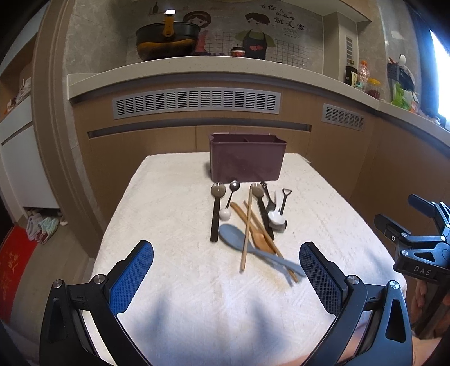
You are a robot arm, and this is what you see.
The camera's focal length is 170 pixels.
### In this image, is the dark purple utensil holder narrower than 0.08 m? Return JSON.
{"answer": false}

### Would you say the wooden spoon near (x=258, y=238) or the small metal spoon near (x=218, y=189) is farther from the camera? Return JSON.
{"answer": "small metal spoon"}

